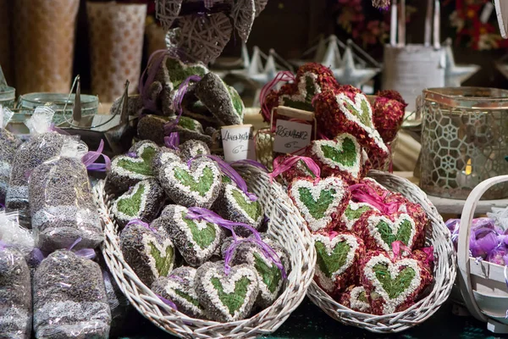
What distance separates the wicker basket at (207,329) from the camera? 1.29 metres
What distance separates the surface at (458,269) from the camera? 1.47 metres
What distance separates the heart-shaped ornament at (392,281) from the camera? 1.42 metres
What distance separates the glass jar at (57,105) from the camera? 1.68 metres
What distance separates the plastic bag of lavender at (31,160) from the camera? 1.44 metres
What distance separates the heart ornament with ribbon loop at (350,119) from the camera? 1.57 metres
How much is the distance from the heart-shaped ornament at (392,281) to the glass jar at (57,105)? 0.67 metres
